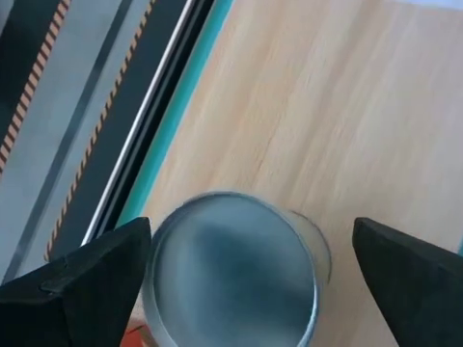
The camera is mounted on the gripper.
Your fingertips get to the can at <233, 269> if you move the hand 0.7 cm to the left, 1.6 cm down and 0.0 cm forward.
